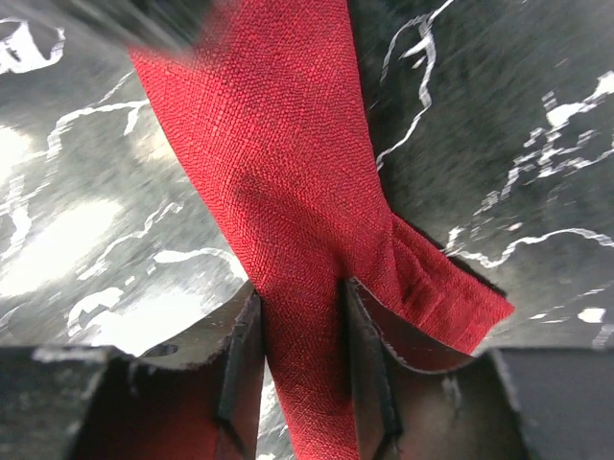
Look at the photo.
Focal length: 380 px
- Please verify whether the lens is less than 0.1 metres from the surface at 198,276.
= No.
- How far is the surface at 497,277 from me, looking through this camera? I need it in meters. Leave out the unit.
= 0.143
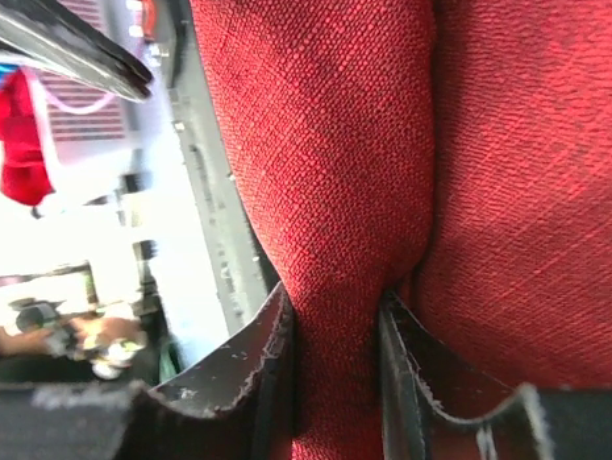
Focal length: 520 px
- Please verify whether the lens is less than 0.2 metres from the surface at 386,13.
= Yes.
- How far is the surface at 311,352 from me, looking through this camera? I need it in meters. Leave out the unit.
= 0.120
